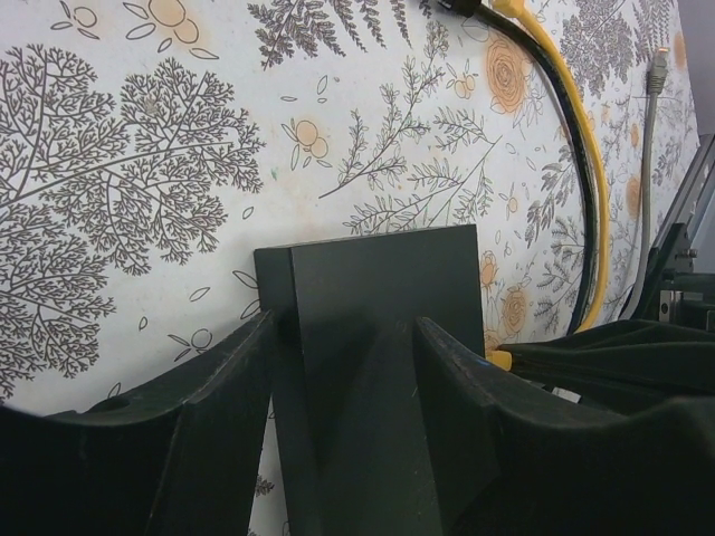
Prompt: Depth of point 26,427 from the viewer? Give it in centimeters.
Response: 3.9 cm

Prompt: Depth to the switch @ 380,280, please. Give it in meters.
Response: 0.158 m

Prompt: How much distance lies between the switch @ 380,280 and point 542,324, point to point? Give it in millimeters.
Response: 179 mm

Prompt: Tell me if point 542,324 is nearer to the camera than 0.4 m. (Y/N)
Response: Y

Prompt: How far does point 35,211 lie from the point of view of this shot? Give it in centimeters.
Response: 11.6 cm

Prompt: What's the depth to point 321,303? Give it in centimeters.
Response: 14.2 cm

